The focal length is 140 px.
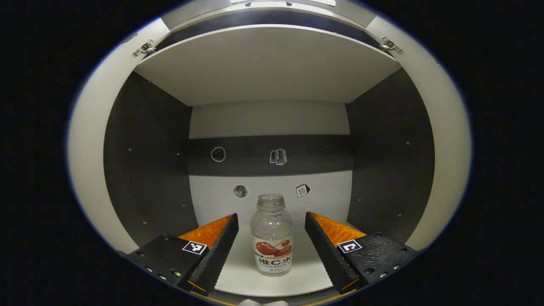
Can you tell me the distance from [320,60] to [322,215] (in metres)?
0.428

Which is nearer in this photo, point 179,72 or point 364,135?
point 179,72

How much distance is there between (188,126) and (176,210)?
0.268m

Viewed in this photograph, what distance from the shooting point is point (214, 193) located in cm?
33.5

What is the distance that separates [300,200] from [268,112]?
282 mm

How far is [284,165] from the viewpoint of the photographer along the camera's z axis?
0.343 m

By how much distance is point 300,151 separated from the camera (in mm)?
346

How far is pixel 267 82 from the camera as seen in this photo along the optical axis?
0.253 m

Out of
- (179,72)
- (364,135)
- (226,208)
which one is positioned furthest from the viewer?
(226,208)

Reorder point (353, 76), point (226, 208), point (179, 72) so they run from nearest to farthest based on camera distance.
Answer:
point (179, 72)
point (353, 76)
point (226, 208)

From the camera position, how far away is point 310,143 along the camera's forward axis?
34.8 cm

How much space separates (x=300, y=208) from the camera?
34.1 centimetres

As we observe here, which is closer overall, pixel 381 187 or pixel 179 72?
pixel 179 72

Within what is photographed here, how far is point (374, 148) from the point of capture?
247mm

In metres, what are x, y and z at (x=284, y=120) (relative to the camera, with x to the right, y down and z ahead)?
(0.035, -0.102, 0.348)

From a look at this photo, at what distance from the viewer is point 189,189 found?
0.328 metres

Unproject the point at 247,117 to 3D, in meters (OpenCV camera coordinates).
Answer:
(-0.063, -0.113, 0.345)

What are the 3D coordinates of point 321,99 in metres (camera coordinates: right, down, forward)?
(0.140, -0.178, 0.335)

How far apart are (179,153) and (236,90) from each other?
23.1 centimetres

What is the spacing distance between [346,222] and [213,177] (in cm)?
43.3

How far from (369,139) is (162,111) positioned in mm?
484

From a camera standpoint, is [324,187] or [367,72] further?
[324,187]

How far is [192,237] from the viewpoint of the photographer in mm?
81
